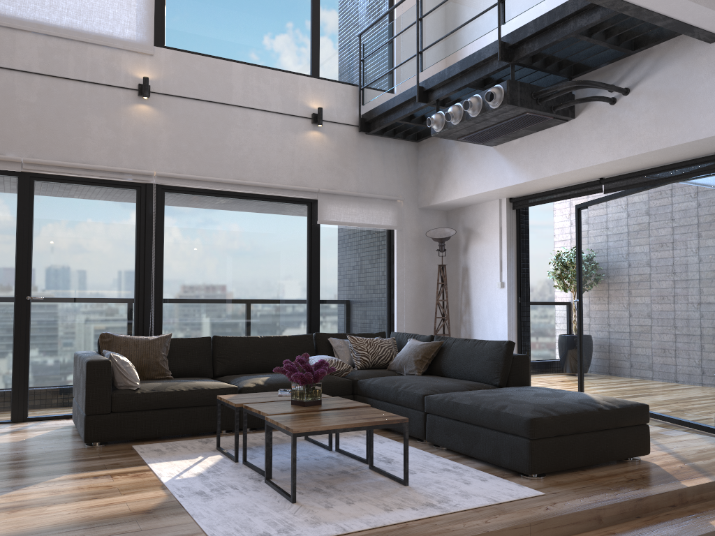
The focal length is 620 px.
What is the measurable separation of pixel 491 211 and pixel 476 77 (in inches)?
68.9

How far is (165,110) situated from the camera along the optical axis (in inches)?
222

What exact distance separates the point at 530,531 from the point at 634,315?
3.52 metres

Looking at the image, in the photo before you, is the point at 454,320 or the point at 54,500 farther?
the point at 454,320

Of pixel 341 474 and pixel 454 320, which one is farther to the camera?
pixel 454 320

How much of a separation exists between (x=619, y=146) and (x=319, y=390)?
2904mm

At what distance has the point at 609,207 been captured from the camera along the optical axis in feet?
19.8

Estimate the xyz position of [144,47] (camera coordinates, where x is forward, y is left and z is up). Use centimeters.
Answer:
(556, 191, 207)

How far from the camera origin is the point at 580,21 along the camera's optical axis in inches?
163

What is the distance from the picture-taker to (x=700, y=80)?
4.09 m

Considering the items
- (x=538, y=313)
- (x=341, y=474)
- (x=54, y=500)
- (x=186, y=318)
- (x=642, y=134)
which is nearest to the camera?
(x=54, y=500)

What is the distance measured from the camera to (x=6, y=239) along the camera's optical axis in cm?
504

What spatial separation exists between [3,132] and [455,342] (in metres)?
4.06

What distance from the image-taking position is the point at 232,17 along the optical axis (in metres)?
6.05

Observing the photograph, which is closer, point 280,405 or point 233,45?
point 280,405

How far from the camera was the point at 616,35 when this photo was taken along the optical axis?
4410 millimetres

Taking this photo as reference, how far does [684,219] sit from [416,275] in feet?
9.09

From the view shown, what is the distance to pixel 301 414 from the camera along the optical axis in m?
3.37

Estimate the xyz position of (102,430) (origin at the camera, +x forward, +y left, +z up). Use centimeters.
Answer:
(414, 170, -102)

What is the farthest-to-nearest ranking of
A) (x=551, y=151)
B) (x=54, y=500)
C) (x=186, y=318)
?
(x=186, y=318)
(x=551, y=151)
(x=54, y=500)

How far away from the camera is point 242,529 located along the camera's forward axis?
2591mm

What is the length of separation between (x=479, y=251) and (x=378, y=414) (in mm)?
3624

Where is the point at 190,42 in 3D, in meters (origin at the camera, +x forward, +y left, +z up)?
(5.84, 1.57, 2.22)
